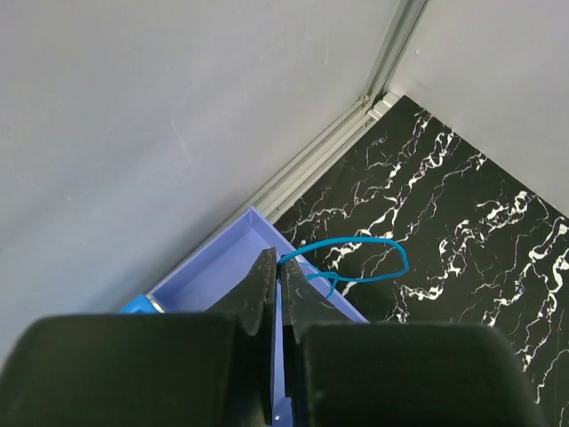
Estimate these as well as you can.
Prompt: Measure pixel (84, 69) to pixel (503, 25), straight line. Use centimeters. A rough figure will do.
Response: 49 cm

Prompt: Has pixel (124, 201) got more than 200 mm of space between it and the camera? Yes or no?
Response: yes

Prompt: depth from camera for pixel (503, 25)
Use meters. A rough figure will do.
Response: 0.44 m

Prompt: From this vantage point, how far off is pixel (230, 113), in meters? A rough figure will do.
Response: 0.35 m

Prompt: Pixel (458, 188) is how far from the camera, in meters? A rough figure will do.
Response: 0.57 m

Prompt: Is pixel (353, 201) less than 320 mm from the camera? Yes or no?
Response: no

